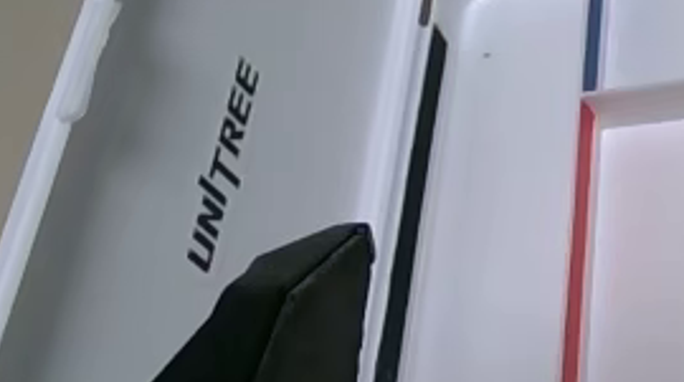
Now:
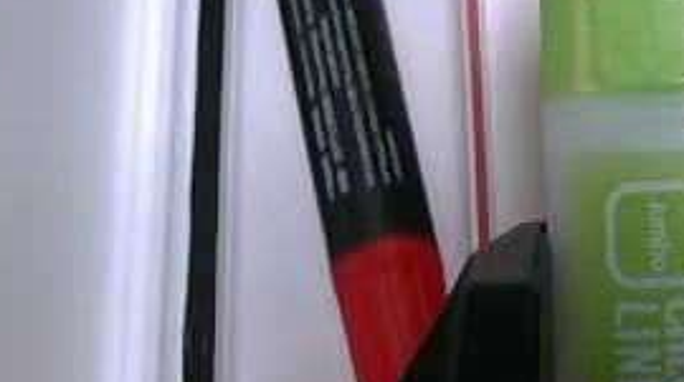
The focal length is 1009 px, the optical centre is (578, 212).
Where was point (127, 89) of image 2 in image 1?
[361, 208]
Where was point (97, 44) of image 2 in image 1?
[345, 179]
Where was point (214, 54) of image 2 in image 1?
[418, 188]
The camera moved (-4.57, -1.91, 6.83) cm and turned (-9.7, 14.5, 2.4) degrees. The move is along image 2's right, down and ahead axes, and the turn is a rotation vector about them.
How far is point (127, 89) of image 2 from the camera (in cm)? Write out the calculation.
Match in image 1: (361, 208)
Lens distortion: small
Corrected for the turn = (361, 208) rotated by (9.7, -14.5, -2.4) degrees = (62, 42)
Disparity in x = 62 - 127 = -65 px
Pixels from centre = 62 - 578 = -516 px
Depth = (focal length * move right - pixels from centre * move ahead) / disparity = (1009 * (-4.57) - (-516) * 6.83) / (-65) = (-4611.13 - (-3524.28)) / (-65) = -1086.85 / (-65) = 16.7 cm
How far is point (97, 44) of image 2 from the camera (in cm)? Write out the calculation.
Match in image 1: (345, 179)
Lens distortion: small
Corrected for the turn = (345, 179) rotated by (9.7, -14.5, -2.4) degrees = (39, 9)
Disparity in x = 39 - 97 = -58 px
Pixels from centre = 39 - 578 = -539 px
Depth = (focal length * move right - pixels from centre * move ahead) / disparity = (1009 * (-4.57) - (-539) * 6.83) / (-58) = (-4611.13 - (-3681.37)) / (-58) = -929.76 / (-58) = 16.0 cm
